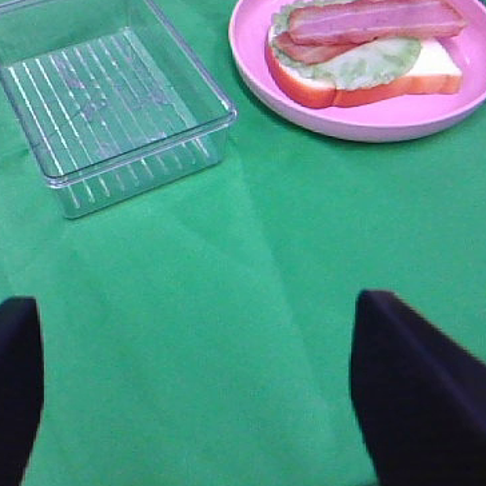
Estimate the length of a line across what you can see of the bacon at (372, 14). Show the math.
Actual size ~ 13.0 cm
Opposite edges: (289, 21), (453, 8)
Apparent size = sqrt((453 - 289)**2 + (21 - 8)**2) = 165 px
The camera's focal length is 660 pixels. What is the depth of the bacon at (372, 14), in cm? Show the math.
Depth = focal length * actual size / apparent size = 660 * 13.0 / 165 = 52.0 cm
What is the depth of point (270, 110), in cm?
50.4
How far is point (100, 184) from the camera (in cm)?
42.7
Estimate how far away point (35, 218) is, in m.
0.440
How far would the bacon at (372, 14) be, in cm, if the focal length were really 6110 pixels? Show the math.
Depth = focal length * actual size / apparent size = 6110 * 13.0 / 165 = 481.4 cm
